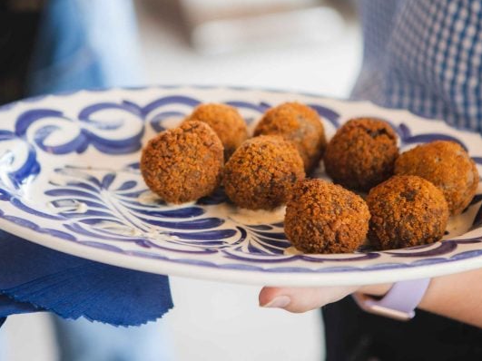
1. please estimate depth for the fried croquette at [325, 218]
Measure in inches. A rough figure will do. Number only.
23
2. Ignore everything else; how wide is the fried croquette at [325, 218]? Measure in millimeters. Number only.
43
